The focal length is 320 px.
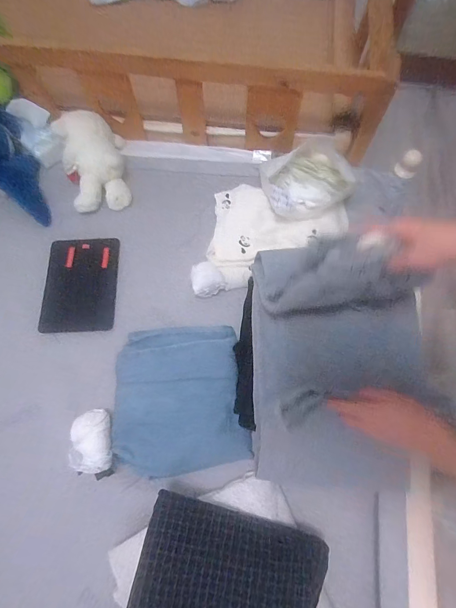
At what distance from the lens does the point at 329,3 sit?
1.17m

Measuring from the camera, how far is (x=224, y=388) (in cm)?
66.9

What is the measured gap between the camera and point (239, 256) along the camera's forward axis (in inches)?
30.29

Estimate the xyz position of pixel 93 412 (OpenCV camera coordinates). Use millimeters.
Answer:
(-269, 217, 647)

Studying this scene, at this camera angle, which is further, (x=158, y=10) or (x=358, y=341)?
(x=158, y=10)

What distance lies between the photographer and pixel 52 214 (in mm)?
860

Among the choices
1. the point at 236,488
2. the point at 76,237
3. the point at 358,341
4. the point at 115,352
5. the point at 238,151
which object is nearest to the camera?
the point at 358,341

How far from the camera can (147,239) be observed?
32.90 inches

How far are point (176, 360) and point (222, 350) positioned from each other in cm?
9.8

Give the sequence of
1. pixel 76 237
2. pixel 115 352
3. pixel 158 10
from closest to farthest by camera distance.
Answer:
pixel 115 352 < pixel 76 237 < pixel 158 10

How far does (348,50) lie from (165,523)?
1729mm

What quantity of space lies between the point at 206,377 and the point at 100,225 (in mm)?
488

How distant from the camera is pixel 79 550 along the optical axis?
0.62 metres

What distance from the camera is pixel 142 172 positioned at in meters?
0.90

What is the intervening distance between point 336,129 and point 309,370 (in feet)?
2.27

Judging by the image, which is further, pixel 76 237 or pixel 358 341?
pixel 76 237

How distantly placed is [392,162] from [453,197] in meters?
0.36

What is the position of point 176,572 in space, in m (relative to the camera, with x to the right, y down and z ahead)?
(-0.078, 0.412, 0.500)

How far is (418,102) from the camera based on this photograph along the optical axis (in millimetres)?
1653

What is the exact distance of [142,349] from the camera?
2.302ft

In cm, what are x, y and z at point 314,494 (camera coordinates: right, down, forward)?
(15.9, 35.1, 59.8)

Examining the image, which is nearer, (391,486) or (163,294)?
(391,486)

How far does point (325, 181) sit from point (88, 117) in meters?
0.62
